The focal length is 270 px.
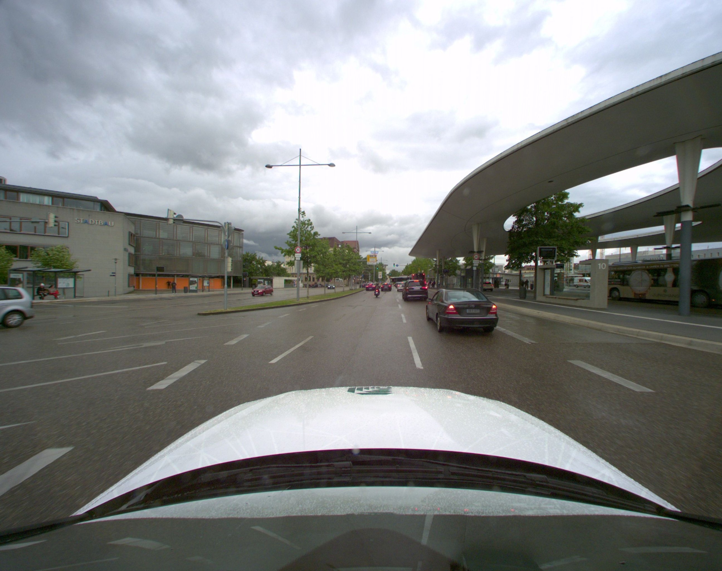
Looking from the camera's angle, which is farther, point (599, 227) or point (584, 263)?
point (599, 227)

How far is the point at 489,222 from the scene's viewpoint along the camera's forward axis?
26.9m

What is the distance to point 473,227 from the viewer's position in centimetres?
2723

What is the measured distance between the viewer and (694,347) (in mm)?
6104

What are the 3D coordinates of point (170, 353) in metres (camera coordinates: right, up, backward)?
(-4.55, -1.59, -6.27)

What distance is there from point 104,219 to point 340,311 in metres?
41.3

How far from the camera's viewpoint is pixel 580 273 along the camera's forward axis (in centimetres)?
1553

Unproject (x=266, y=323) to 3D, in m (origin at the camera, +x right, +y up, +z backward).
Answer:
(-4.04, -1.59, -10.92)

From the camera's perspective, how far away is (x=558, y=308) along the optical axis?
1400 centimetres

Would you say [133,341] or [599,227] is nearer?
[133,341]

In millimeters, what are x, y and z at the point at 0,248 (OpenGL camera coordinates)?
(-36760, 3565, -27143)

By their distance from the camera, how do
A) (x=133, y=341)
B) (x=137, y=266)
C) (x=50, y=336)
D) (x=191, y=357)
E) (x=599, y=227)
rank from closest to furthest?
(x=191, y=357)
(x=133, y=341)
(x=50, y=336)
(x=599, y=227)
(x=137, y=266)

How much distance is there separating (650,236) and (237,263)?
70.4m

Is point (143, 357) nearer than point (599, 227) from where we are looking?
Yes

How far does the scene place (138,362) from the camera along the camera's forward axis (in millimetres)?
5503

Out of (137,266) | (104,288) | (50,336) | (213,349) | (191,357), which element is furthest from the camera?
(137,266)

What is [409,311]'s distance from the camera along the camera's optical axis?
15.1 metres

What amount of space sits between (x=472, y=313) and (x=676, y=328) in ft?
19.2

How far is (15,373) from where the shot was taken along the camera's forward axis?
489 cm

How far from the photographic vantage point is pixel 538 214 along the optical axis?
20.4 meters

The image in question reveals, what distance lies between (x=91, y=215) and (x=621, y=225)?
206 feet

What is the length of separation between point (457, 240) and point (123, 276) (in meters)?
48.0

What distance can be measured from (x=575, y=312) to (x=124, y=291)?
51.8 metres
